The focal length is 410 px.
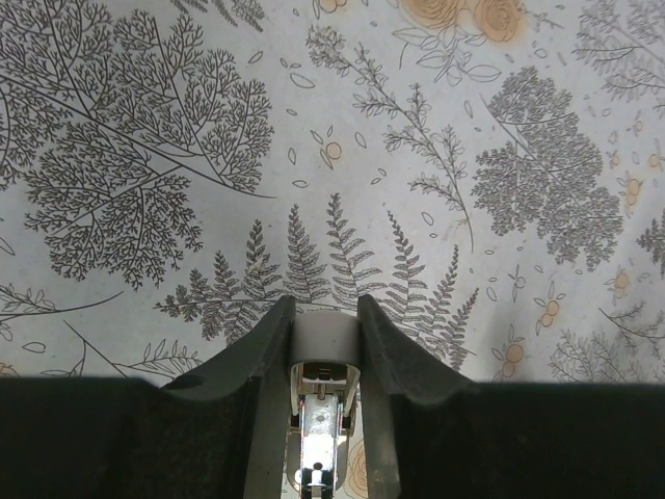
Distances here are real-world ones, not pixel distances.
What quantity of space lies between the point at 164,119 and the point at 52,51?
41 millimetres

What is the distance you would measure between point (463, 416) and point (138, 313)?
151mm

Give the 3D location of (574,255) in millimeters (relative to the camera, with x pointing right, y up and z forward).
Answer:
(143, 0, 240)

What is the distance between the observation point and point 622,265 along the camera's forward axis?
0.256 m

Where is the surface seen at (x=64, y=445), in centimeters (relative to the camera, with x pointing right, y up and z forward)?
(-2.1, -1.5, 3.1)

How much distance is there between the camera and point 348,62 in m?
0.178

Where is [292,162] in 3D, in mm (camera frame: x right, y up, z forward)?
(-18, 40, 174)

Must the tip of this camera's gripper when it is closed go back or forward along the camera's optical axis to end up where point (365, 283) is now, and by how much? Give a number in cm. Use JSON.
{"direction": "forward", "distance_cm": 4.4}

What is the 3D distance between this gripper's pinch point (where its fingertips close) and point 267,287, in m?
0.038

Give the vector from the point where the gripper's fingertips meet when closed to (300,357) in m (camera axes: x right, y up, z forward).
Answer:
(-0.006, -0.010, -0.035)

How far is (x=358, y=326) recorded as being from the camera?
12.5 cm

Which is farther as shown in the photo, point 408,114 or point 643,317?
point 643,317

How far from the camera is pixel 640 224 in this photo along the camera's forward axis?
25.8cm

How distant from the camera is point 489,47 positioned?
0.203 metres

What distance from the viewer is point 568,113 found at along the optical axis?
0.226 metres

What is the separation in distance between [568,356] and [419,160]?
6.26 inches

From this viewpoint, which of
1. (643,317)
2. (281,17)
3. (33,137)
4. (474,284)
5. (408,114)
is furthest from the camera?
(643,317)

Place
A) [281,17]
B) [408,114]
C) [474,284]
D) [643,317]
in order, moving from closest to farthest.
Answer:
[281,17], [408,114], [474,284], [643,317]

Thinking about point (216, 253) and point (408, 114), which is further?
point (408, 114)

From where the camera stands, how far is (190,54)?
0.156 m

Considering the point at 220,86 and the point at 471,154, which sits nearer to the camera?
the point at 220,86

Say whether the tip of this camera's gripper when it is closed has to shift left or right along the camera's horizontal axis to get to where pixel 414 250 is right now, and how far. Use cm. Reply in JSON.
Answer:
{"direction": "right", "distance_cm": 4.3}

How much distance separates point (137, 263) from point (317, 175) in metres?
0.082

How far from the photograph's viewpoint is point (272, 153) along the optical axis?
171 mm

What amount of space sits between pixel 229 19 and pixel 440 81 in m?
0.100

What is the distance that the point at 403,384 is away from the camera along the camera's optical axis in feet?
0.239

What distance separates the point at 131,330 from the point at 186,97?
9.4cm
